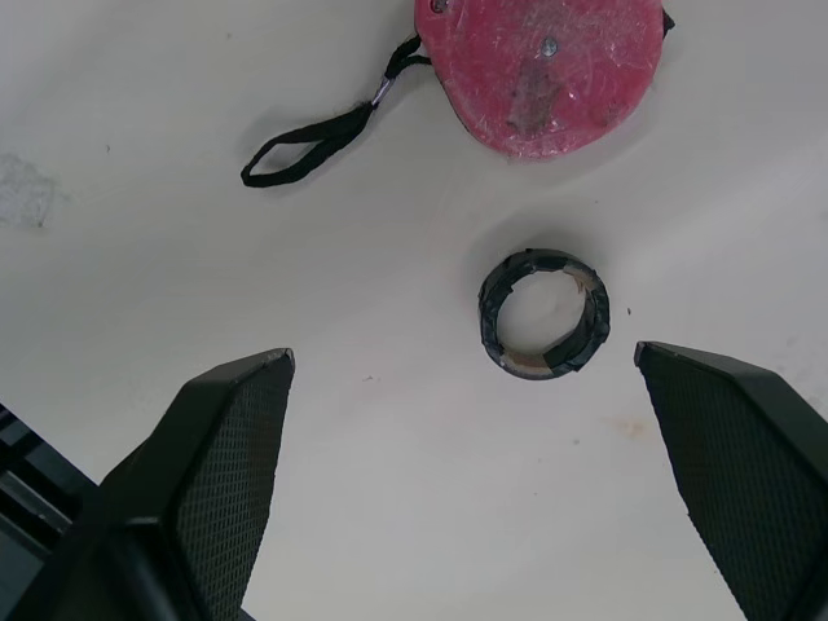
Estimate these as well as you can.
Width of the hollow black tape roll greater than 0.018 m? Reply YES or NO.

YES

From where this photo was taken, how far away is the hollow black tape roll (metres)?

Roughly 0.170 m.

